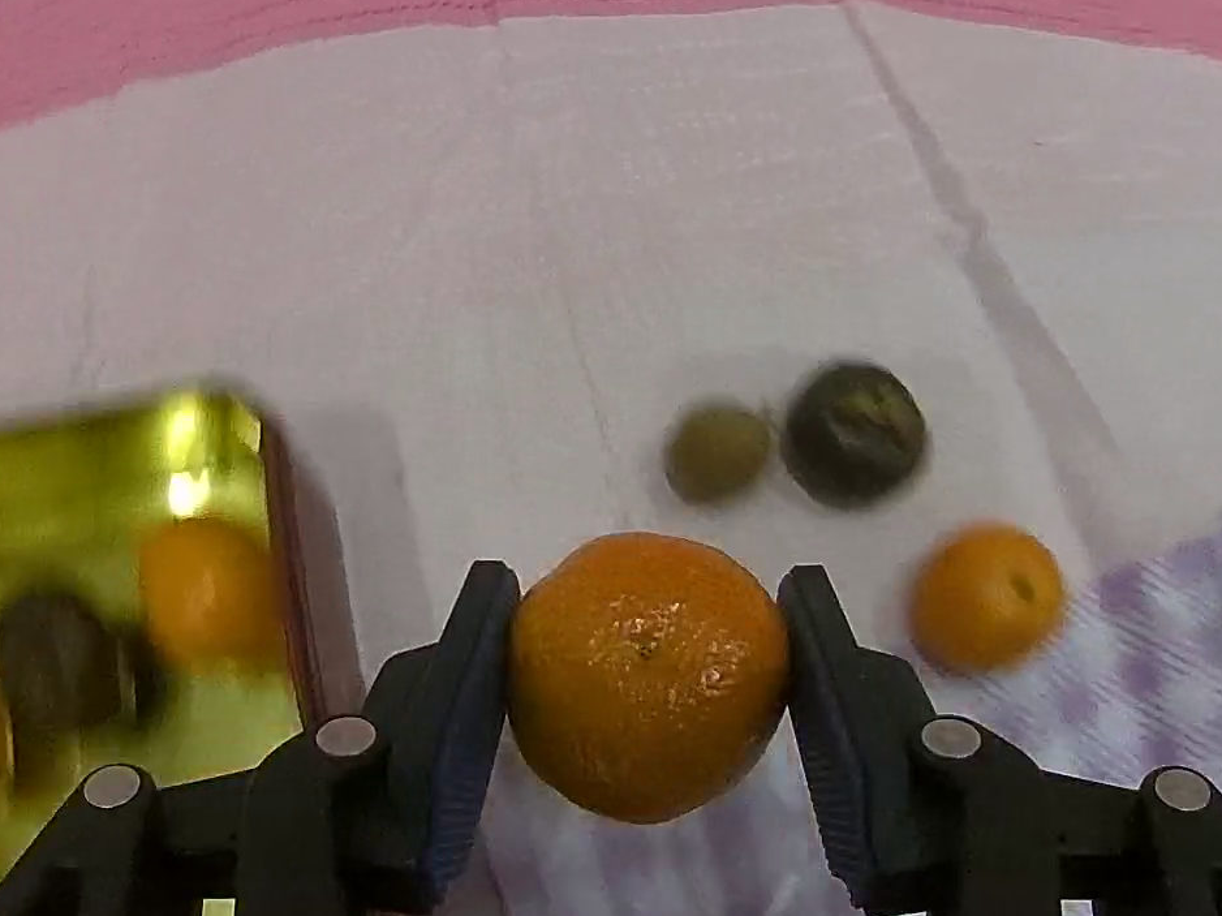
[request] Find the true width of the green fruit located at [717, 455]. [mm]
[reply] 28 mm
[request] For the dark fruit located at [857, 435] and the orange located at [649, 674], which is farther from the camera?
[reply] the dark fruit
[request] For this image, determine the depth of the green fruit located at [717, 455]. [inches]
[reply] 7.5 in
